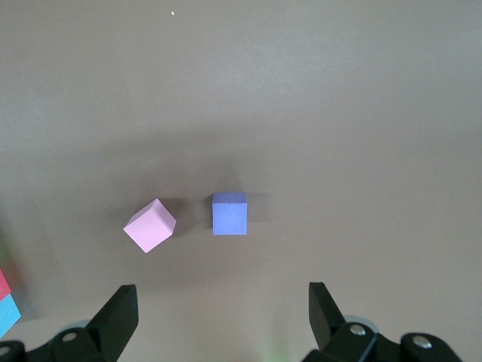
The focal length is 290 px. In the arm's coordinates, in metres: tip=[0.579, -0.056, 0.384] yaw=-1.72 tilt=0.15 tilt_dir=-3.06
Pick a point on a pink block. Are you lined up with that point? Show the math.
Pink block: pixel (151, 225)
Where the gripper would land: (227, 160)
Gap right in the picture ≈ -0.132 m
Gap up in the picture ≈ -0.100 m
Picture right, in the arm's axes = (cos(yaw), sin(yaw)) = (cos(-1.72), sin(-1.72)) = (-0.149, -0.989)
Picture up, in the arm's axes = (-sin(yaw), cos(yaw)) = (0.989, -0.149)
Move = gap right · picture right + gap up · picture up = -0.132 · (-0.149, -0.989) + (-0.100) · (0.989, -0.149) = (-0.079, 0.145) m
Goal = tip + move = (0.579, -0.056) + (-0.079, 0.145) = (0.500, 0.089) m
Distance to move = √((-0.079)² + 0.145²) = 0.165 m
Lined up (within 0.02 m)? 0.165 ≥ 0.02, so no
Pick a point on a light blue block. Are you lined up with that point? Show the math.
Light blue block: pixel (230, 205)
Where the gripper would land: (227, 160)
Gap right in the picture ≈ 0.003 m
Gap up in the picture ≈ -0.068 m
Picture right, in the arm's axes = (cos(yaw), sin(yaw)) = (cos(-1.72), sin(-1.72)) = (-0.149, -0.989)
Picture up, in the arm's axes = (-sin(yaw), cos(yaw)) = (0.989, -0.149)
Move = gap right · picture right + gap up · picture up = 0.003 · (-0.149, -0.989) + (-0.068) · (0.989, -0.149) = (-0.068, 0.007) m
Goal = tip + move = (0.579, -0.056) + (-0.068, 0.007) = (0.511, -0.049) m
Distance to move = √((-0.068)² + 0.007²) = 0.068 m
Lined up (within 0.02 m)? 0.068 ≥ 0.02, so no
